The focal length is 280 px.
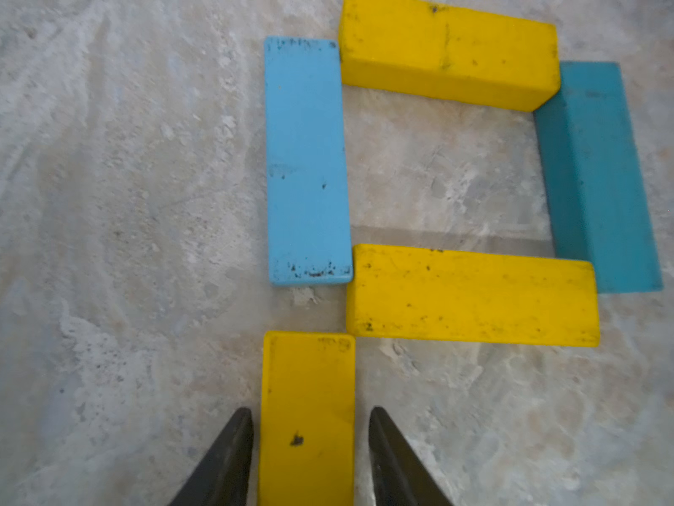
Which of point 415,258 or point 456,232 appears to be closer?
point 415,258

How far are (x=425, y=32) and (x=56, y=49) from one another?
0.478 feet

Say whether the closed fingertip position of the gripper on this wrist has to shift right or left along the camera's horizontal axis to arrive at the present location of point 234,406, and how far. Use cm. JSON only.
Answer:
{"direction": "left", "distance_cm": 2.8}

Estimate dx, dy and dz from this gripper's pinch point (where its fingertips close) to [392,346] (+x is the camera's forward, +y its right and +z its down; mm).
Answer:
(17, 29, -18)

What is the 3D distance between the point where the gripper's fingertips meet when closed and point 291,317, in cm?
3.2

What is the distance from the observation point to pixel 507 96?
0.13 m

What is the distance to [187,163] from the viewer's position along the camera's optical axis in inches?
4.17

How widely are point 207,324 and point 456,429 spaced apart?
101 mm

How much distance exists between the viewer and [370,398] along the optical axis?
4.19 inches

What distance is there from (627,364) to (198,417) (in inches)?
6.77

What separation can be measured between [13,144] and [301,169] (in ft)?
0.35

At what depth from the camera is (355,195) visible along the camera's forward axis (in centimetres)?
11.7

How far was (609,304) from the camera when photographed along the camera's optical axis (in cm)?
13.2

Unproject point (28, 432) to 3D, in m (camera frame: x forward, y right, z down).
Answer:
(0.083, -0.102, 0.055)

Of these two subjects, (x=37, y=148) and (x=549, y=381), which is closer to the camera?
(x=37, y=148)

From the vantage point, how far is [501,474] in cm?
11.1

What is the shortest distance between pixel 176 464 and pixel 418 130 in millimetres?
151

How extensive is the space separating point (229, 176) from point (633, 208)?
0.523 ft

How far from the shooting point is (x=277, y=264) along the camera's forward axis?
0.305ft

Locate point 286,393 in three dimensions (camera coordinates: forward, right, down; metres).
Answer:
(0.088, -0.016, 0.042)

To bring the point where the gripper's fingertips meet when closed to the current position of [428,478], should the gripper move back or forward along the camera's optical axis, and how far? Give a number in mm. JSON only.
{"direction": "back", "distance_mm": 28}

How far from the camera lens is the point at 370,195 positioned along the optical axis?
0.389ft

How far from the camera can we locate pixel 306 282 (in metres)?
0.10

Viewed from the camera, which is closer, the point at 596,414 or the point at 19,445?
the point at 19,445

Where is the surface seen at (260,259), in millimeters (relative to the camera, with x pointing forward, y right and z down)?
(106, -29, 3)
